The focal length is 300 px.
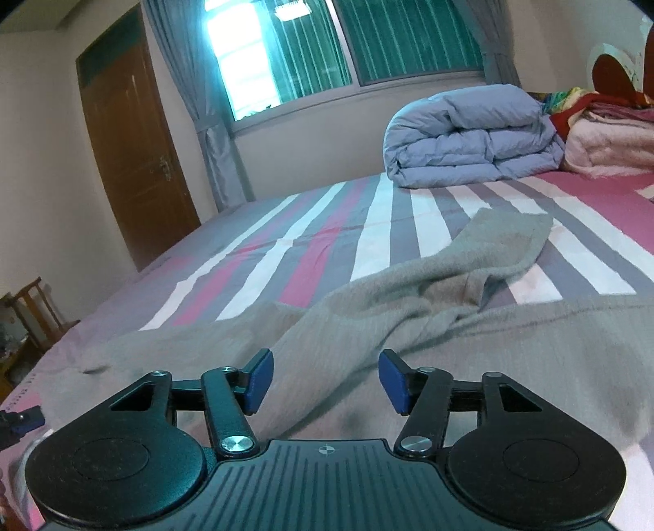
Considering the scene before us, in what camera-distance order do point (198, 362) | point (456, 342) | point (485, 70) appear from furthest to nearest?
point (485, 70) → point (198, 362) → point (456, 342)

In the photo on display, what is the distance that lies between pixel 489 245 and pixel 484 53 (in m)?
1.53

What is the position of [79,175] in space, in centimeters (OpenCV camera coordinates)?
(-191.3, -79.8, 161.8)

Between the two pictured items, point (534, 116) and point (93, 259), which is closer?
point (534, 116)

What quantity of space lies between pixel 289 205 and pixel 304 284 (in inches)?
27.83

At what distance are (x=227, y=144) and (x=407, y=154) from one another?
1249 mm

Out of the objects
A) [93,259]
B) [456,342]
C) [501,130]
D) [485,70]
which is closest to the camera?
[456,342]

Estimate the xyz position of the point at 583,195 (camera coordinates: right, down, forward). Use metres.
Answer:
(0.542, -0.181, 0.466)

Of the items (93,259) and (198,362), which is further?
(93,259)

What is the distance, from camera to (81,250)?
171.0 centimetres

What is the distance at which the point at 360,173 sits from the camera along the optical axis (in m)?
1.66

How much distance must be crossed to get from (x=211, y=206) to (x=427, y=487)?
2079mm

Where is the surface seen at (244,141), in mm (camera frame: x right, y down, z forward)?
(-519, -836, 1653)

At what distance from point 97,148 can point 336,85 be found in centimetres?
186.4

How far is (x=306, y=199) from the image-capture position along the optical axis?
1.09 metres

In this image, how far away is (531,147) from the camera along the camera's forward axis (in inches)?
25.97

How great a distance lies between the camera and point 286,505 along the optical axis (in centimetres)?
4.0

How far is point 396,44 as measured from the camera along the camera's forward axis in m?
1.32

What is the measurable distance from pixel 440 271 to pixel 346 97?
152.5cm

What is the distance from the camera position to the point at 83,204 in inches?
66.60

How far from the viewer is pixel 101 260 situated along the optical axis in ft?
6.25

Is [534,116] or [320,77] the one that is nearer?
[534,116]

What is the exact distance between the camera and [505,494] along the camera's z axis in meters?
0.04
